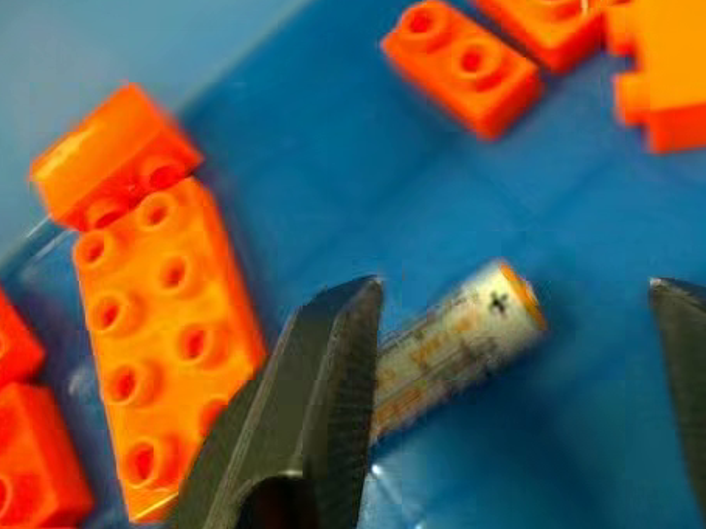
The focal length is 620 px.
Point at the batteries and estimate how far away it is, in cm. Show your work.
Position in the image: (450, 340)
Opposite edges: (419, 320), (466, 387)
Apparent span = √((466 - 419)² + (387 - 320)²) = 82 px
Real span ≈ 1.4 cm
Distance = focal length × real span / apparent span = 620 × 1.4 / 82 = 10.6 cm
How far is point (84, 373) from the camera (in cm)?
13.7
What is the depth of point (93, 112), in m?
0.138
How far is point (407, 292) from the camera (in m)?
0.123
